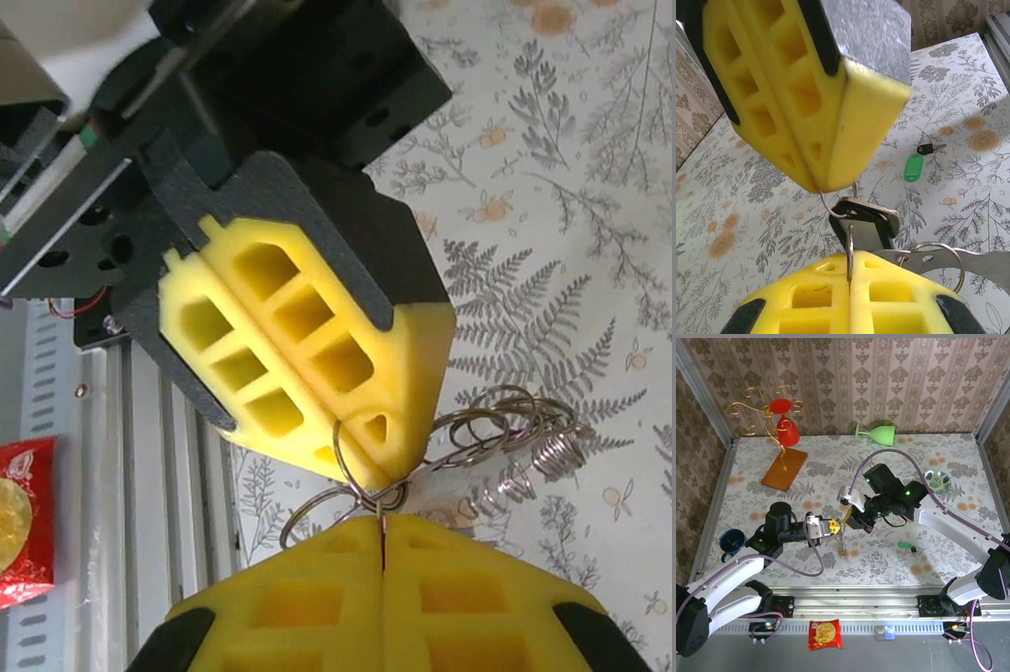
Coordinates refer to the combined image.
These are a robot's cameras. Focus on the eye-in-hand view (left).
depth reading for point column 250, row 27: 10 centimetres
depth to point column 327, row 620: 7 centimetres
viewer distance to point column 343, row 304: 10 centimetres
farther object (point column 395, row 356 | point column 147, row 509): point column 147, row 509
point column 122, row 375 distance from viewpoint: 39 centimetres
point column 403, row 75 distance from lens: 12 centimetres
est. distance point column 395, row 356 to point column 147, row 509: 29 centimetres
